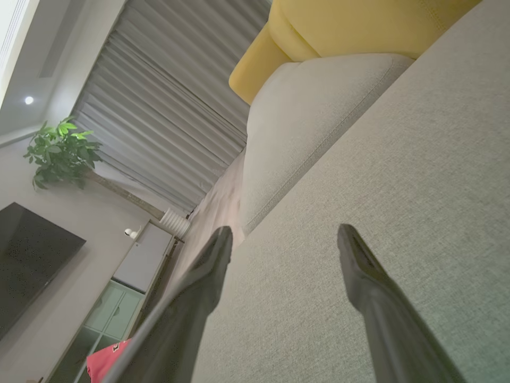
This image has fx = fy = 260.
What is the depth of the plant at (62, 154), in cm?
300.0
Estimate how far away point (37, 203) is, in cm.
260.9
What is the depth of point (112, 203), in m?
3.275
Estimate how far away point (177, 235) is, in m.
3.360
